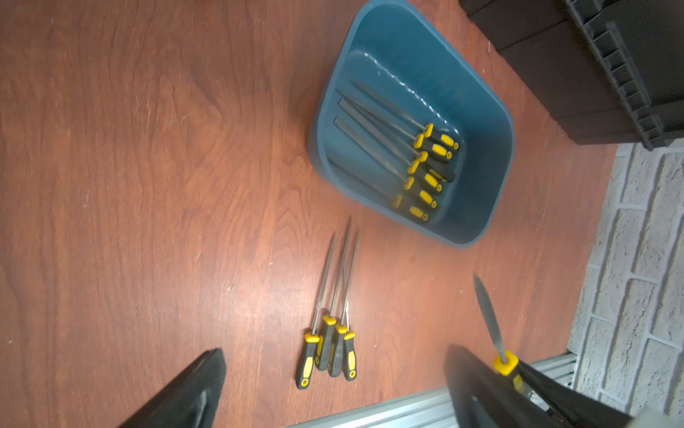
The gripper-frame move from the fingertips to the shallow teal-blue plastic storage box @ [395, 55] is 0.063m right, 0.117m up and 0.241m forward.
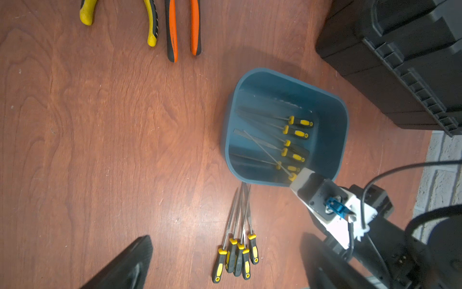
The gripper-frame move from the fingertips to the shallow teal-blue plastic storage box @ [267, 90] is 0.075m right, 0.038m up and 0.256m forward.
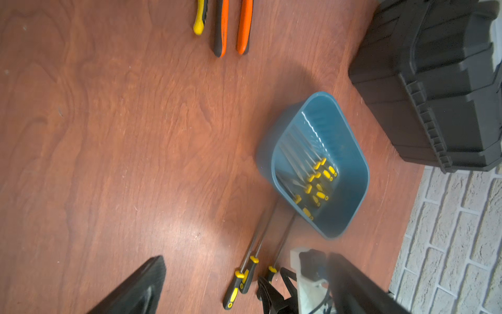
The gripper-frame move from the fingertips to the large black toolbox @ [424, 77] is 0.300m right, 0.070m up and 0.261m forward.
